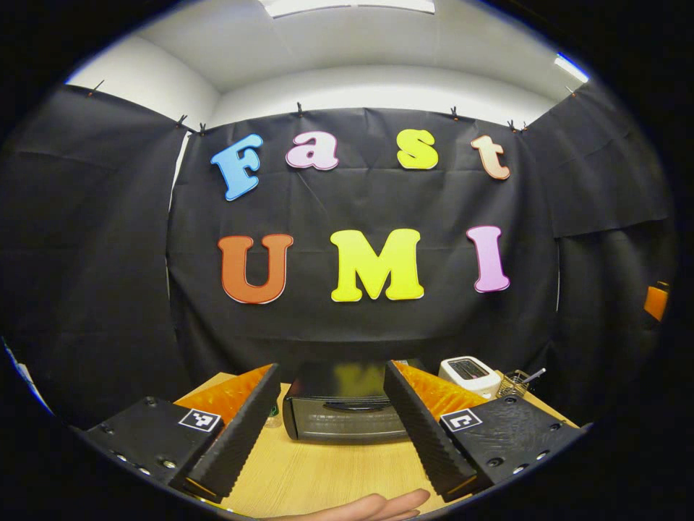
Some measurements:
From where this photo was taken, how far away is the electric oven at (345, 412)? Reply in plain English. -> 367 millimetres from the camera.
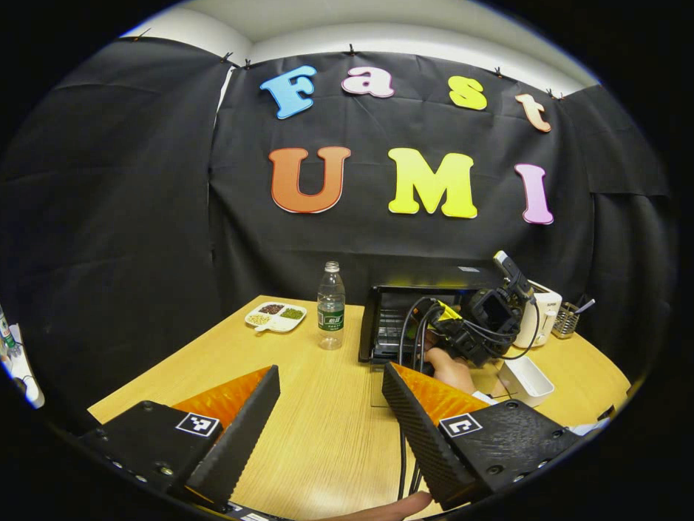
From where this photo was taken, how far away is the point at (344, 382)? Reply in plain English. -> 377 millimetres from the camera.
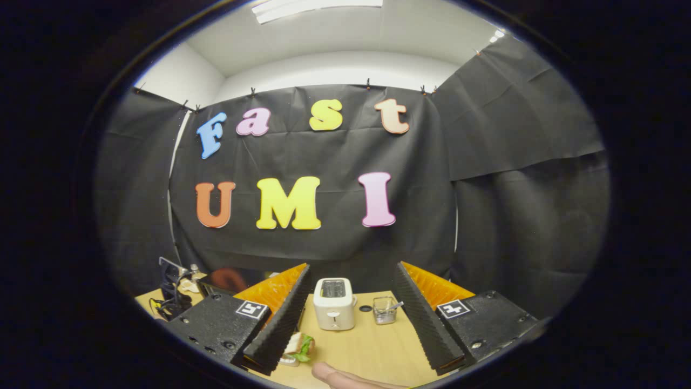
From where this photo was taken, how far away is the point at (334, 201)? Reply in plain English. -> 851 millimetres from the camera.
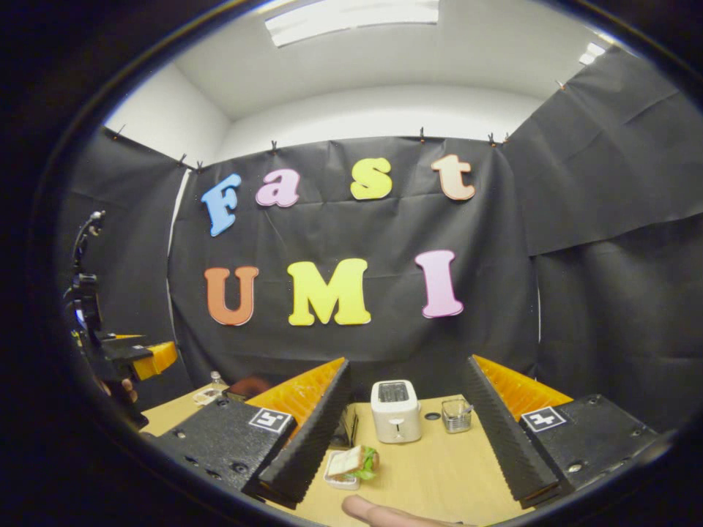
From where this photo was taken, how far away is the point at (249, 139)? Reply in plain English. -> 1303 millimetres from the camera.
